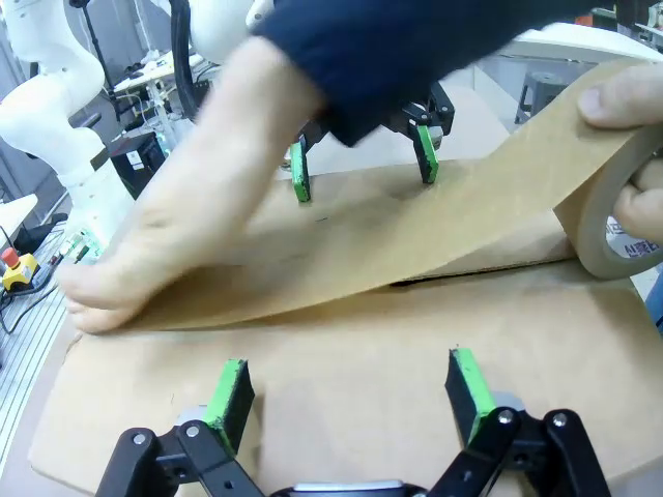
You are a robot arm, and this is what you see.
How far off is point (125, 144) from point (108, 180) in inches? 56 in
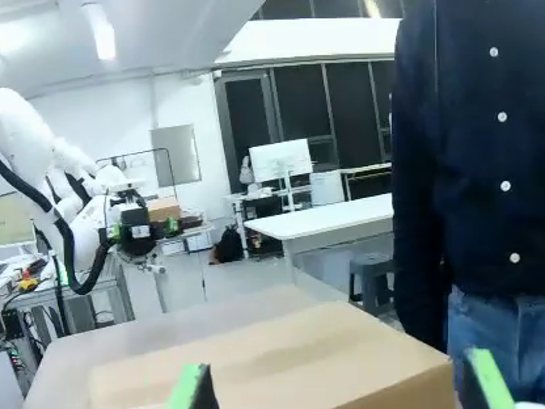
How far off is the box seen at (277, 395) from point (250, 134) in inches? 212 in
